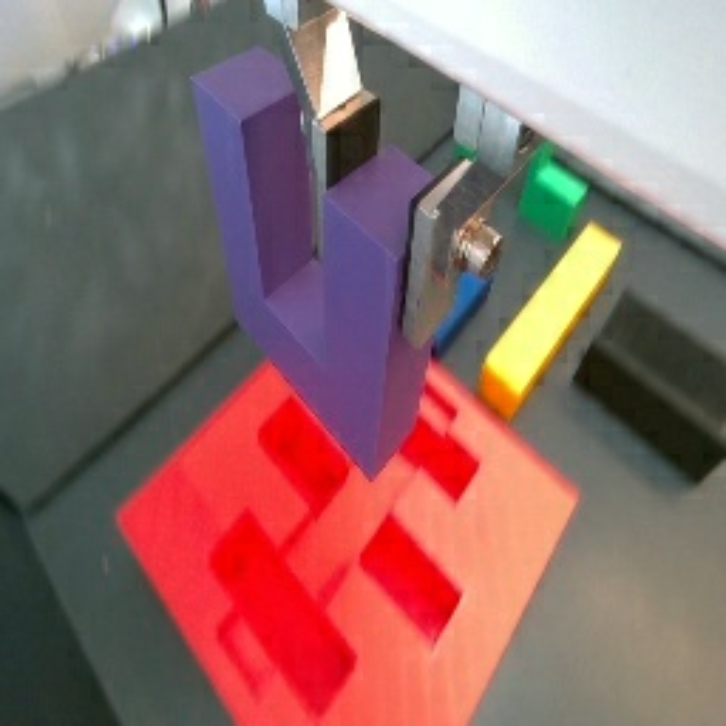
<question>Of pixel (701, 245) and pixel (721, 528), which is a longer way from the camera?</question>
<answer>pixel (701, 245)</answer>
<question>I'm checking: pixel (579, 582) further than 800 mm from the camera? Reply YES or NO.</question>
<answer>NO</answer>
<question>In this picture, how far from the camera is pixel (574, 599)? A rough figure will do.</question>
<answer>about 334 mm</answer>
